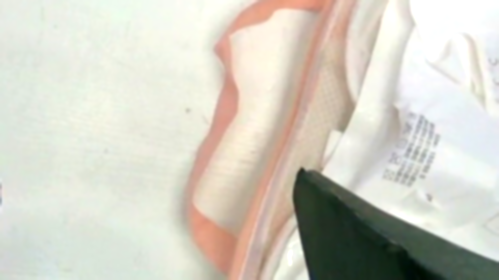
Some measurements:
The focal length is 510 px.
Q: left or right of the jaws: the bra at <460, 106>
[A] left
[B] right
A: B
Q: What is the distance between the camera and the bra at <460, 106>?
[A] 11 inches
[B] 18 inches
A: A
